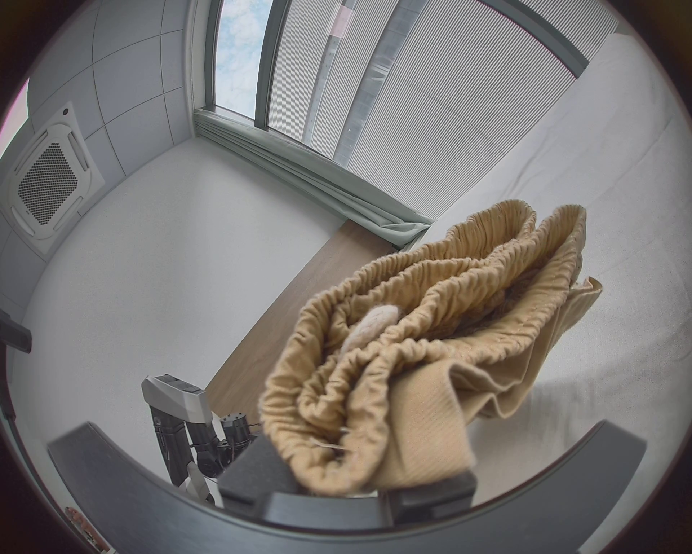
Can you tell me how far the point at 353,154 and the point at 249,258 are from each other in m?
0.940

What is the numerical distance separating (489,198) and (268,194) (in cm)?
140.2

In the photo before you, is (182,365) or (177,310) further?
(177,310)

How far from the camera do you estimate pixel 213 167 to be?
128.6 cm

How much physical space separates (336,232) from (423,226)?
1.935 feet

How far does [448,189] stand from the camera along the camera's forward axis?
945 mm

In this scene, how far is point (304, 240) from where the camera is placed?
123.8 centimetres

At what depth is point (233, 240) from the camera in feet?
3.558

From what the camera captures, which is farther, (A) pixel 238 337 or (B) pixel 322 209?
(B) pixel 322 209

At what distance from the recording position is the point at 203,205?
112.1 cm

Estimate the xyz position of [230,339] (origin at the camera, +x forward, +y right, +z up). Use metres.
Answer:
(0.850, -0.591, -0.318)

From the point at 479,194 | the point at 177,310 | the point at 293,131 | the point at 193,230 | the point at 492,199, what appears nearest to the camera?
the point at 492,199

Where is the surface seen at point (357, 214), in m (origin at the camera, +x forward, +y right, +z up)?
(1.241, 0.084, 0.434)

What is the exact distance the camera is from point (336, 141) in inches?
42.47

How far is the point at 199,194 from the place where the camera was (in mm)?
1148

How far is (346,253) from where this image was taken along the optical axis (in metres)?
1.247

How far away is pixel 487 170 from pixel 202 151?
91.97 inches

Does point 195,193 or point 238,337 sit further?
point 195,193

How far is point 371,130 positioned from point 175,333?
5.228ft

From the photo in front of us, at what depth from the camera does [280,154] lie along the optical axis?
1.191 m

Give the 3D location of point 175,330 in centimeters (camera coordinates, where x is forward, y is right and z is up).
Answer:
(77.5, -92.1, -28.6)

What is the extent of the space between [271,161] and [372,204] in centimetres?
86.2

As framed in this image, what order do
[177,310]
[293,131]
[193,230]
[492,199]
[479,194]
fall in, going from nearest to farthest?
1. [492,199]
2. [479,194]
3. [177,310]
4. [193,230]
5. [293,131]
